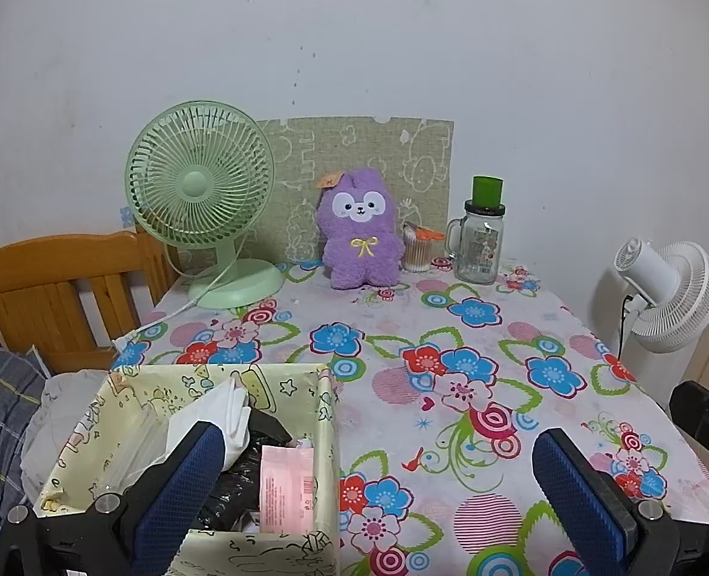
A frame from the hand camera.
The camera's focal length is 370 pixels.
Does the green lid at (487, 191) or the white cloth at (234, 411) sit farther from the camera? -> The green lid is further away.
Hey, which is nearer the camera, the flowered table at (494, 441) or the pale yellow cartoon-print box at (276, 562)? -> The nearer one is the pale yellow cartoon-print box.
Seen from the camera, which is farther off, the surface at (616, 291) or the pink packet at (285, 489)? -> The surface at (616, 291) sits farther back.
Give me the direct distance from the pink packet at (285, 489) to the small cotton-swab pot at (418, 251). In mm, please. No need to be exact. -> Roughly 523mm in a straight line.
am i right that the green desk fan at (200, 187) is further from camera than the surface at (234, 402) -> yes
